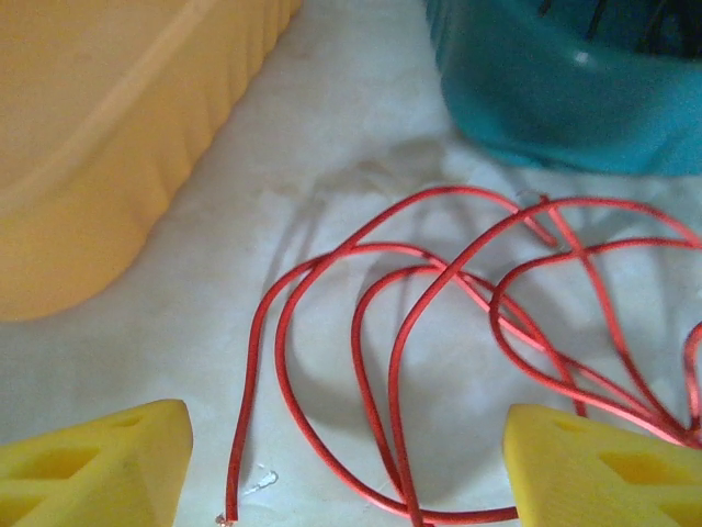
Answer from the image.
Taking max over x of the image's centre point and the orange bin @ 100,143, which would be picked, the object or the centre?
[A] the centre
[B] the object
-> [A] the centre
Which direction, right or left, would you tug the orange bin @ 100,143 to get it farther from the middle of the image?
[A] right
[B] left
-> [B] left
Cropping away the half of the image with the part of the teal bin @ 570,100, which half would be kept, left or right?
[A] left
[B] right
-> [A] left
